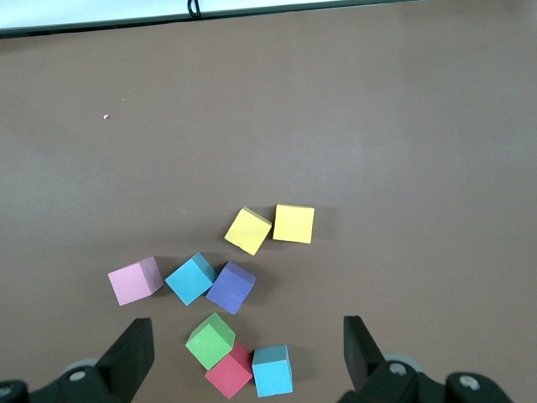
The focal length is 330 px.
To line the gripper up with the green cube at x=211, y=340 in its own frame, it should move 87 millimeters to the left and 221 millimeters down.
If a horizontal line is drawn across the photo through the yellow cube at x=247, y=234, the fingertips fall below it.
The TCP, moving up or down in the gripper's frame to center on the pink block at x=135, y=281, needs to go 118 millimeters down.
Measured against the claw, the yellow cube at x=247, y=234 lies left.
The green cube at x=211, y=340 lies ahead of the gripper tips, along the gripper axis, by 371 millimeters.
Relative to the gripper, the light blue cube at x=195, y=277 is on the left.
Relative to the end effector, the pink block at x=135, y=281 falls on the left.
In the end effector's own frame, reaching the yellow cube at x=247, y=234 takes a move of 25 millimeters to the left, 38 millimeters down and 381 millimeters forward.
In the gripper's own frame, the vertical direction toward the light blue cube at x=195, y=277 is down.
